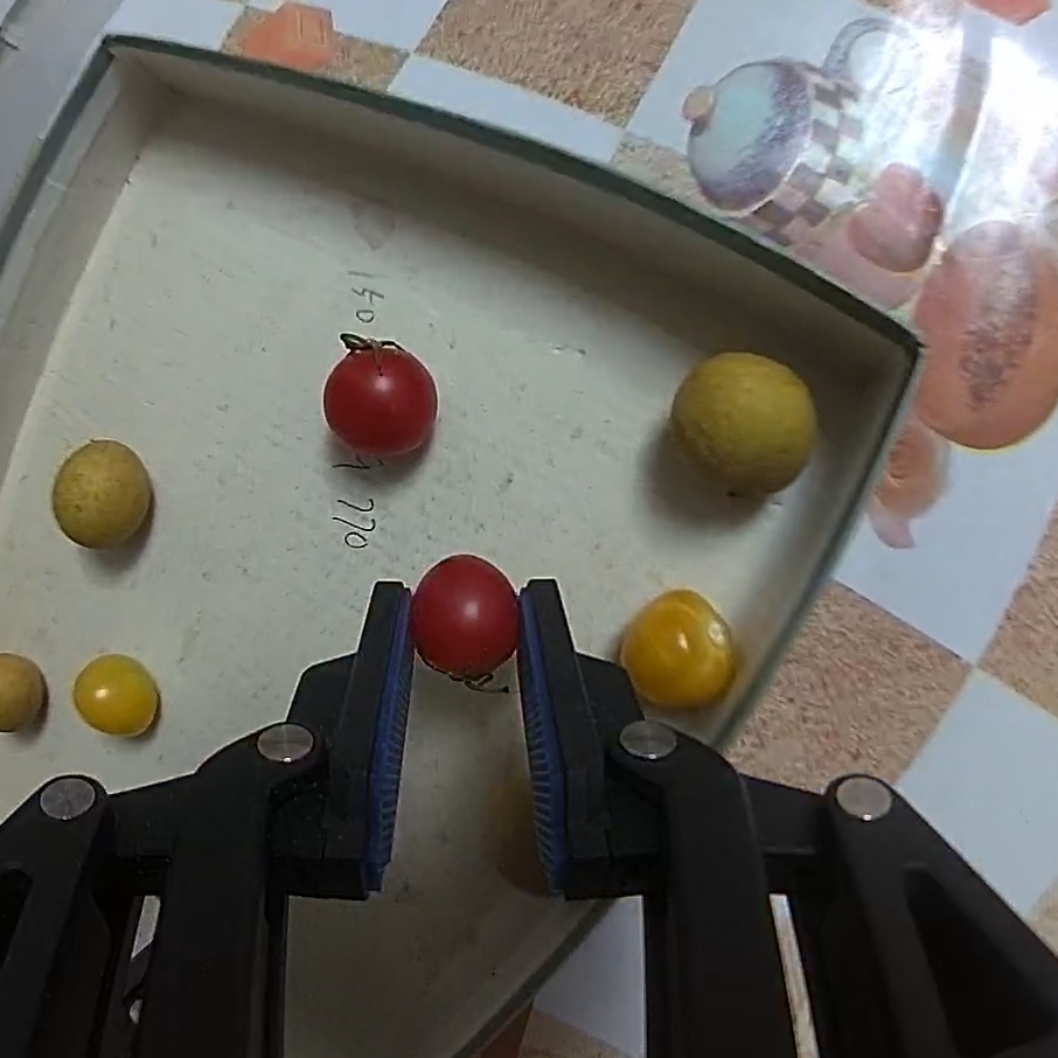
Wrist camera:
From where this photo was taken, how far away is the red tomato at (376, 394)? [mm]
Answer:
~139 millimeters
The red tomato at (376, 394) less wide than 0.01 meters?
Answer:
No
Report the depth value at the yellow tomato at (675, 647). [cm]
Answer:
~12.1 centimeters
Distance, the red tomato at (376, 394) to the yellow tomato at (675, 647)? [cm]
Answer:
~7.4 centimeters
